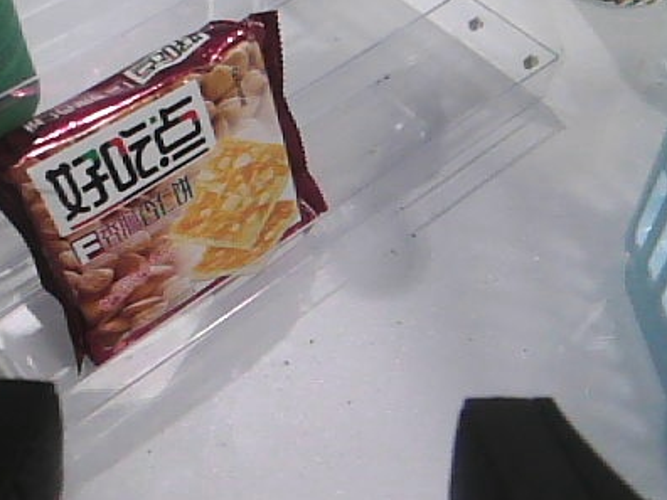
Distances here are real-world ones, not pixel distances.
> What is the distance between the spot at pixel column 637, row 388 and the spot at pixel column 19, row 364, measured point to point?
I'd say 11.8 inches.
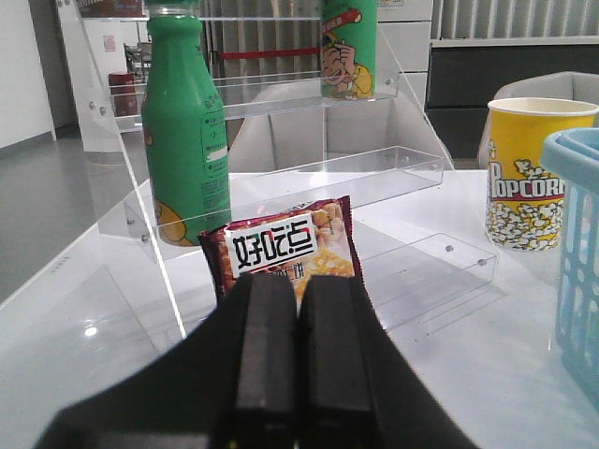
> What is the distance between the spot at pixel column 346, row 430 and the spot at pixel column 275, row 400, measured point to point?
I'd say 0.5 inches.
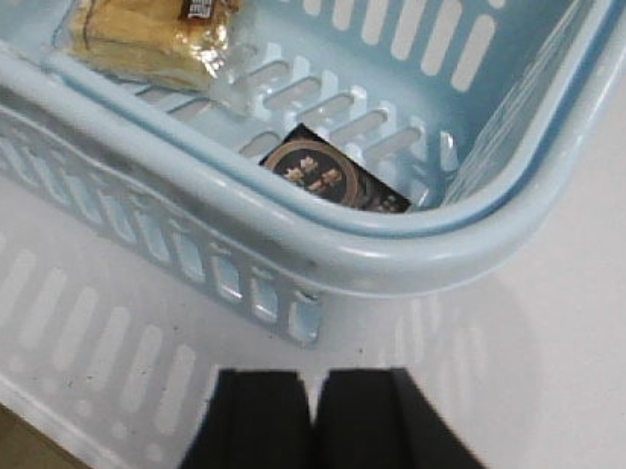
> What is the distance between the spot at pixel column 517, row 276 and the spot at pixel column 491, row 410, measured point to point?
I'd say 2.9 inches.
